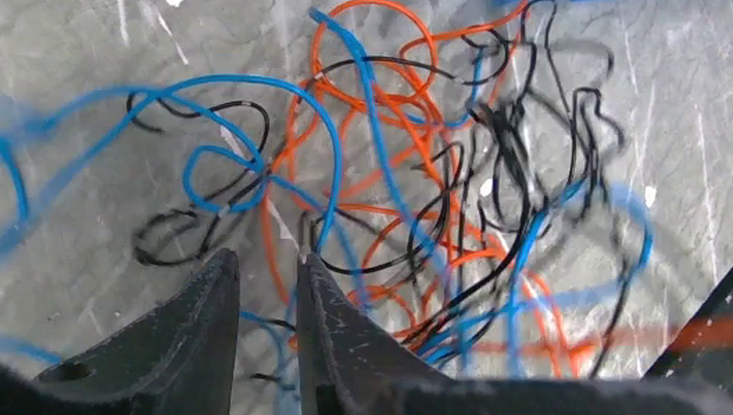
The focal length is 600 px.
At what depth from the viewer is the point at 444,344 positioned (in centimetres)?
24.3

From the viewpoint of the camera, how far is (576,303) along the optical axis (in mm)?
285

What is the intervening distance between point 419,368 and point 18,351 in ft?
0.432

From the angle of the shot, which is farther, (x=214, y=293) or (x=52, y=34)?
(x=52, y=34)

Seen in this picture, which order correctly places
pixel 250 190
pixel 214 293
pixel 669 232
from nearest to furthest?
pixel 214 293 < pixel 250 190 < pixel 669 232

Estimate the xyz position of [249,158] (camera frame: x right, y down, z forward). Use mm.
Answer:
(-38, -16, 191)

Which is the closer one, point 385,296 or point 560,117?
point 385,296

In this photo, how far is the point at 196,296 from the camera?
10.8cm

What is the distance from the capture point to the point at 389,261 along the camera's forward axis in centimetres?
22.8

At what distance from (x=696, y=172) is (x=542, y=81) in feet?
0.392

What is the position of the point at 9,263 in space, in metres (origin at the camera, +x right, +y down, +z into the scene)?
(-0.100, 0.016, 0.157)

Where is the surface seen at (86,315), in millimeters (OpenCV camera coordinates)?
(-83, 32, 169)

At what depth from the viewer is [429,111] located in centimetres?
23.6

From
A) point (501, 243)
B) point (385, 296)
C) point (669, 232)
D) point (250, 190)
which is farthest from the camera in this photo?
point (669, 232)

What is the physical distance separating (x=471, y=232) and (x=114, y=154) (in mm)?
142

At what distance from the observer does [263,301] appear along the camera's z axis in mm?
200

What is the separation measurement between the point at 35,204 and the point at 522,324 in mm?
198

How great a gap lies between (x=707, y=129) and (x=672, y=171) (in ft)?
0.122

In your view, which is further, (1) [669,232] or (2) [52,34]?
(1) [669,232]

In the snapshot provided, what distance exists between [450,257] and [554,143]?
0.247ft

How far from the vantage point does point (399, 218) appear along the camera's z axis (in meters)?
0.229

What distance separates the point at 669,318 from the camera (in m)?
0.323

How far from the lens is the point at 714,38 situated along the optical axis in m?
0.338
